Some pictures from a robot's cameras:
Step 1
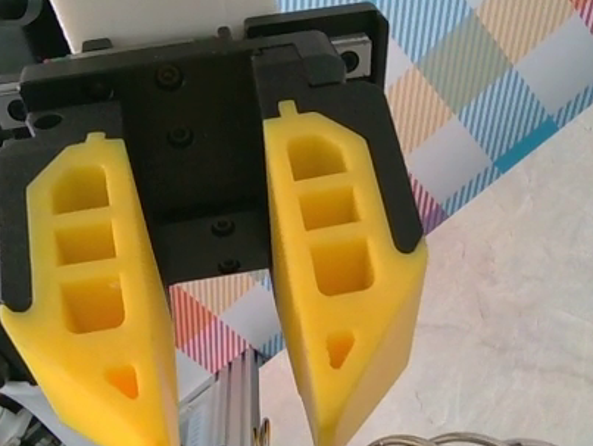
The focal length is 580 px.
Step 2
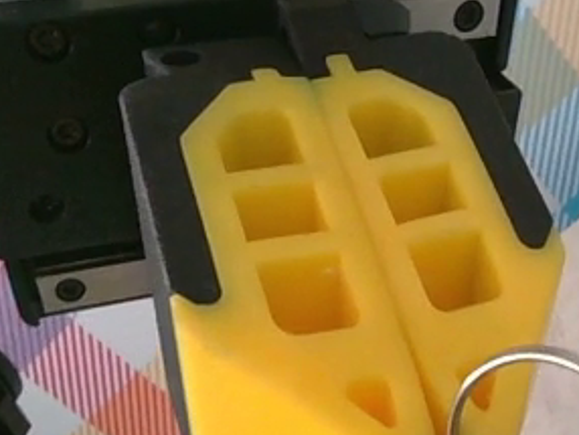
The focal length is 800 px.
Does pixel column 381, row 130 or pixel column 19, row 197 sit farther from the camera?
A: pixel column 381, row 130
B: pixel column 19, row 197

B: pixel column 19, row 197

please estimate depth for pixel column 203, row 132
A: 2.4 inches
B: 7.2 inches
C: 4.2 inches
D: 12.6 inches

C: 4.2 inches

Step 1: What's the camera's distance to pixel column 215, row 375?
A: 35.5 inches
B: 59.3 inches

A: 35.5 inches

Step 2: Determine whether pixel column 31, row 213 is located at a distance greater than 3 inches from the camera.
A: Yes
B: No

A: Yes

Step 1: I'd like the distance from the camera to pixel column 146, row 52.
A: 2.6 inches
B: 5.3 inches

B: 5.3 inches

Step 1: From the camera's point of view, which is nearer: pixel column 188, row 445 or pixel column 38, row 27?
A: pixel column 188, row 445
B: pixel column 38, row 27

B: pixel column 38, row 27

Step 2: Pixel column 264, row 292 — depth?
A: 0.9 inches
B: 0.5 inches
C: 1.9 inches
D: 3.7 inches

D: 3.7 inches

